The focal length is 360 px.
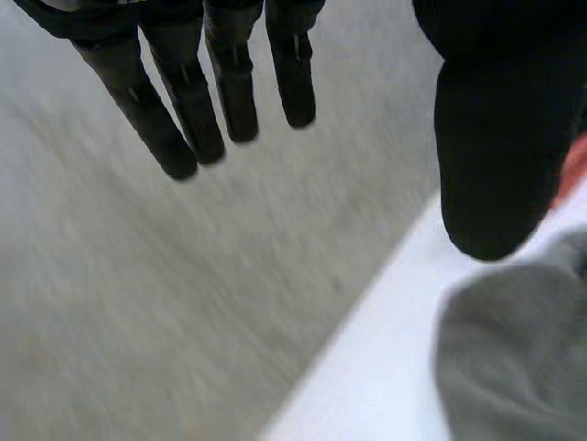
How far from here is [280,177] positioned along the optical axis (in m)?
0.81

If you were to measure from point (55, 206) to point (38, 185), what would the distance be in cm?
4.4

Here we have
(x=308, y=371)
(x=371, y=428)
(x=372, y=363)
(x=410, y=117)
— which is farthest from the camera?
(x=410, y=117)

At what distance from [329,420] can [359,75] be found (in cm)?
81.1

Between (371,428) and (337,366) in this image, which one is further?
(337,366)

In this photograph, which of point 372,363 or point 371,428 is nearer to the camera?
point 371,428

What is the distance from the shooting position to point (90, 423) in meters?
0.58

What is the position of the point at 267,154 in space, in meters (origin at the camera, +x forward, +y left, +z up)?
(0.802, 0.060, 0.153)

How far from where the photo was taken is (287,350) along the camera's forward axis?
2.450 feet

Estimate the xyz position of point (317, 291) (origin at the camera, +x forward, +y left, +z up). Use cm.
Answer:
(80.2, -5.2, -15.1)

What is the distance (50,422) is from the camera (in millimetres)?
560

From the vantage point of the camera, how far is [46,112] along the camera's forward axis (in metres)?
0.62

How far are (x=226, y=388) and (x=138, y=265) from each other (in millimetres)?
284

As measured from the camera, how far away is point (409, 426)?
18.50 inches

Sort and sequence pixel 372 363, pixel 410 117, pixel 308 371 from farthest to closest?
1. pixel 410 117
2. pixel 308 371
3. pixel 372 363

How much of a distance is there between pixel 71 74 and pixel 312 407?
2.438 ft

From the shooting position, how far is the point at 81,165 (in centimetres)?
63.8

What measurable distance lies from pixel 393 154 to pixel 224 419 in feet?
2.43

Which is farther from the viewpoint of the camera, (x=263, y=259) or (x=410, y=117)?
(x=410, y=117)

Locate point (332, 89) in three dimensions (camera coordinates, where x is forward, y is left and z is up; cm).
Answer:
(90.9, -9.6, 33.9)

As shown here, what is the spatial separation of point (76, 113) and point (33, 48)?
0.12 m

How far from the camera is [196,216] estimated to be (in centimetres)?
71.3

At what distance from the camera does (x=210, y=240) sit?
0.72m
